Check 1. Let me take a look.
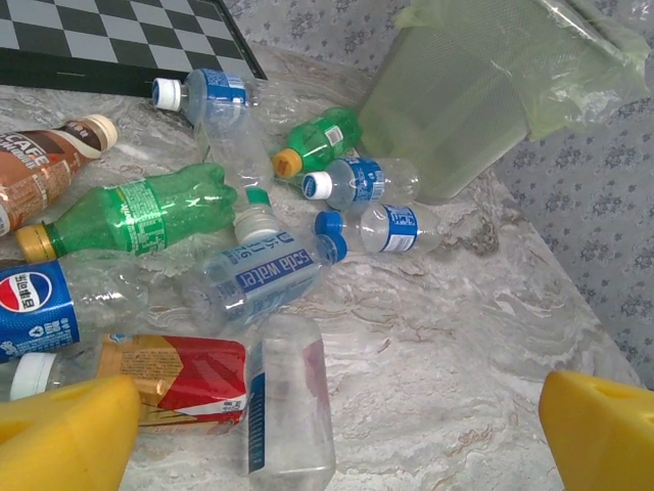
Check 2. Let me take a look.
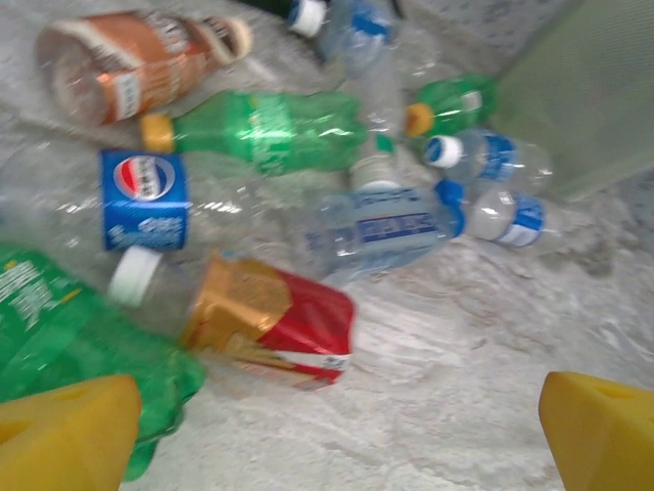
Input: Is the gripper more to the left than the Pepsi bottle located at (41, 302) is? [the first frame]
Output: No.
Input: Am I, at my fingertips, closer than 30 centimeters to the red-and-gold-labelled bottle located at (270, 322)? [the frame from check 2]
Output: Yes.
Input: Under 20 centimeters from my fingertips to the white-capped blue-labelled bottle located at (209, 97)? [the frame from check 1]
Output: No.
